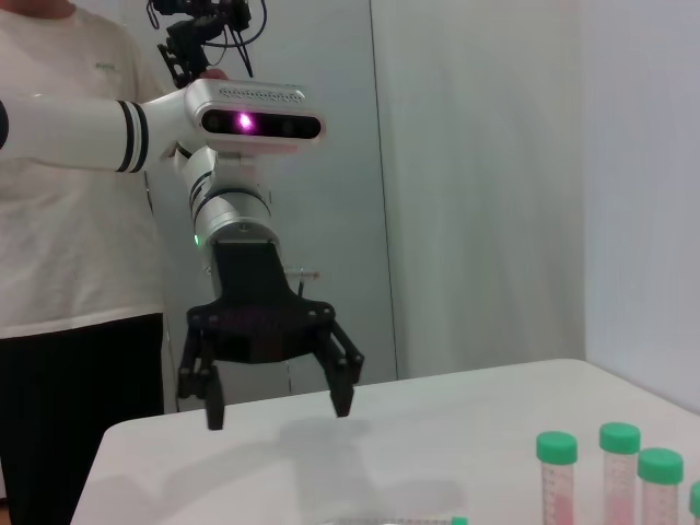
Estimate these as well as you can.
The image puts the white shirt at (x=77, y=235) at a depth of 1.12 m.
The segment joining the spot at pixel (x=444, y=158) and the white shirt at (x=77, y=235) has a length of 0.82 m.
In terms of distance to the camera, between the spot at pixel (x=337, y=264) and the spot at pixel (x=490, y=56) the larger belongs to the spot at pixel (x=337, y=264).
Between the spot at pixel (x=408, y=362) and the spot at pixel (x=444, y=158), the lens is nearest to the spot at pixel (x=444, y=158).
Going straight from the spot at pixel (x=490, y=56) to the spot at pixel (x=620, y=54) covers 0.50 m.
